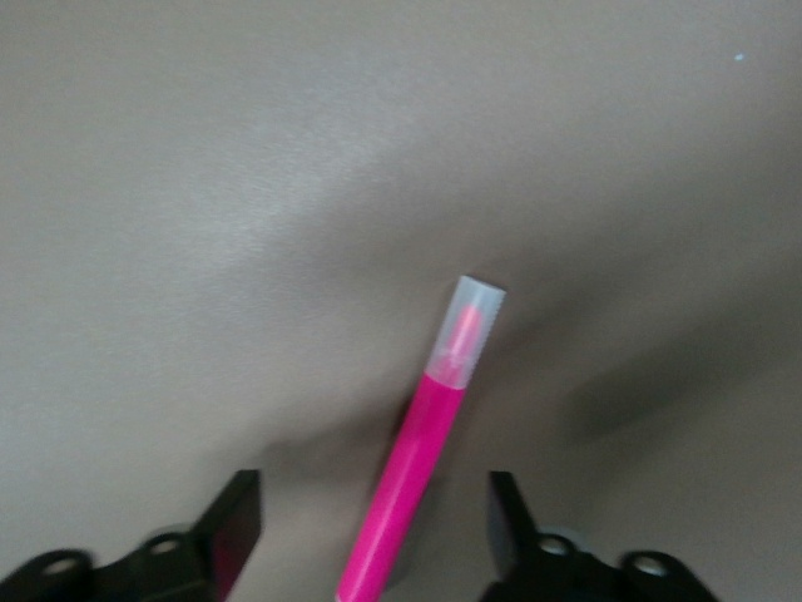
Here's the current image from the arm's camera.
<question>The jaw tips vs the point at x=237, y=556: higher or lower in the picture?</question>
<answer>Higher.</answer>
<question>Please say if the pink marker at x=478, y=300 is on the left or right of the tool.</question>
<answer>Right.</answer>
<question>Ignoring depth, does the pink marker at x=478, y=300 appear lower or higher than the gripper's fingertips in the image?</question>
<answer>Higher.</answer>
